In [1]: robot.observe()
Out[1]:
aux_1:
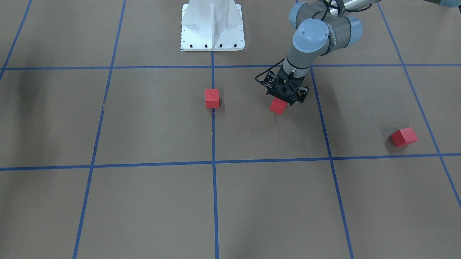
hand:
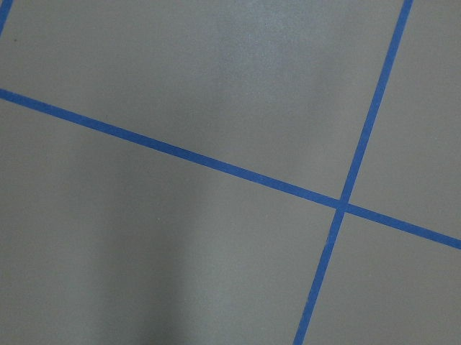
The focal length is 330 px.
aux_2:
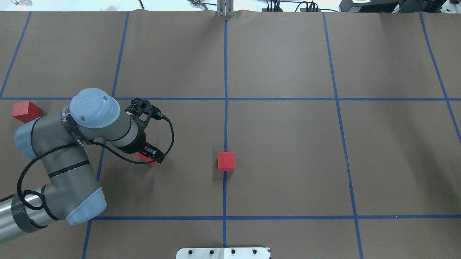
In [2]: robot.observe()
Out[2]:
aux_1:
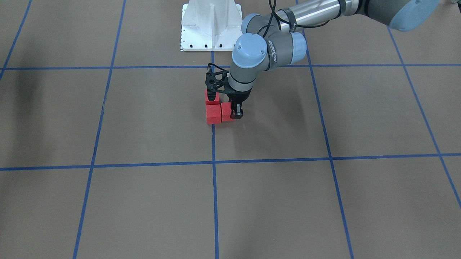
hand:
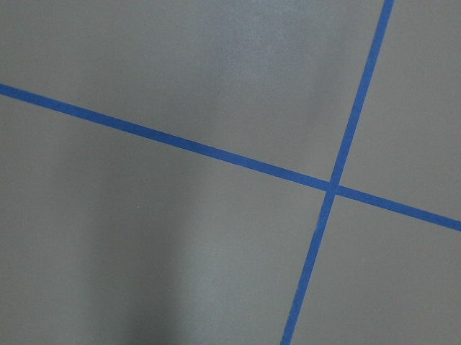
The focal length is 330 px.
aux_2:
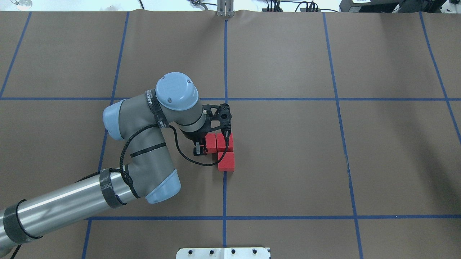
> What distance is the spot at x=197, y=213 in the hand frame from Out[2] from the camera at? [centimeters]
33.4 centimetres
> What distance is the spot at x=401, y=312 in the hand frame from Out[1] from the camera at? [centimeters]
36.5 centimetres
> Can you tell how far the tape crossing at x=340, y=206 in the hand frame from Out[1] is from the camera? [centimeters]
36.1 centimetres
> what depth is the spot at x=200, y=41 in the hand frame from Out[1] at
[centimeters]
35.1 centimetres
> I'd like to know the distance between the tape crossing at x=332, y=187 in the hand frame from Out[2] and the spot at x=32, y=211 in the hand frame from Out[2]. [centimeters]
29.9 centimetres
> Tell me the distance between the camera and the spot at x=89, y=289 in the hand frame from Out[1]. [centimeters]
34.5 centimetres
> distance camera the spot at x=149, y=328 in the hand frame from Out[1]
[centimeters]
34.9 centimetres
